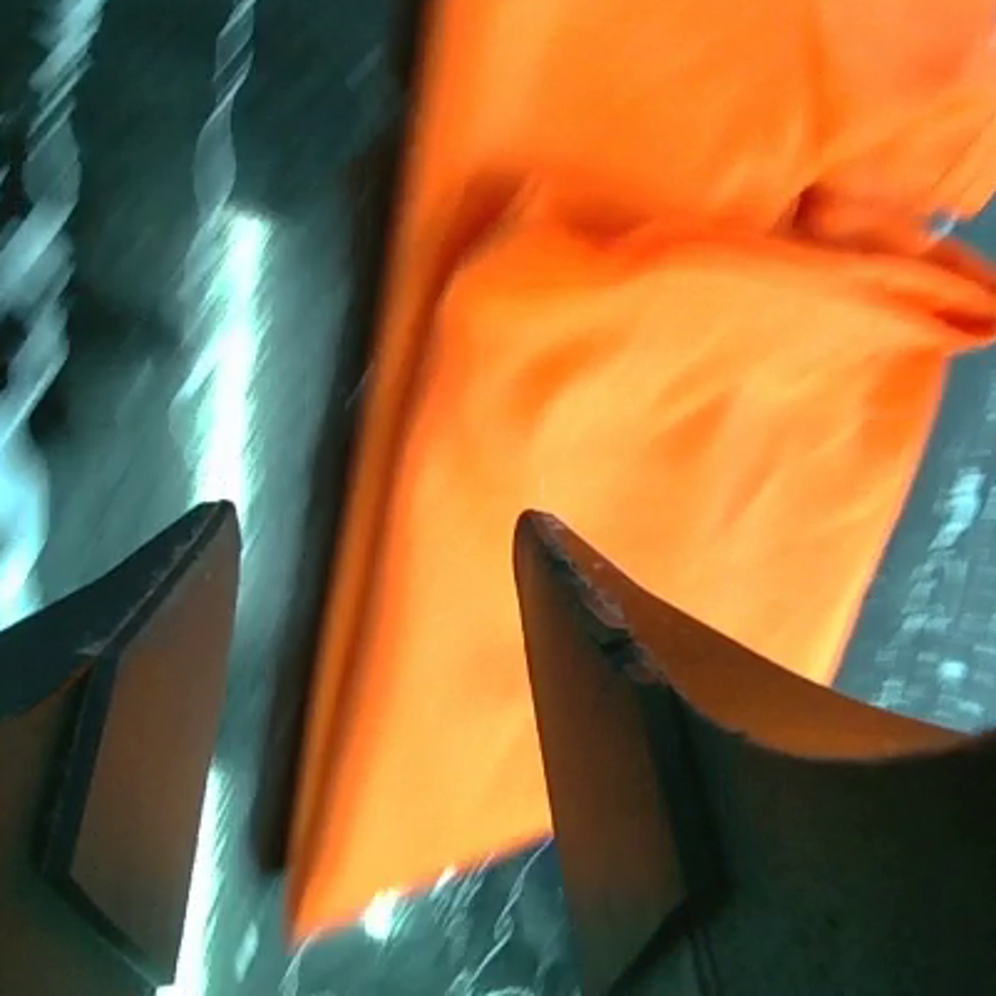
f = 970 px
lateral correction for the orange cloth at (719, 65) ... Right 7 centimetres.
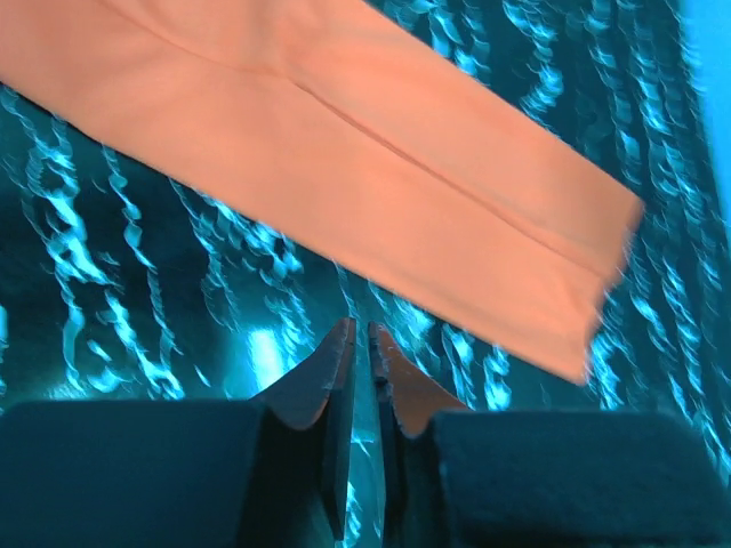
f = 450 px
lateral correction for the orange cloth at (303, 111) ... Left 5 centimetres.
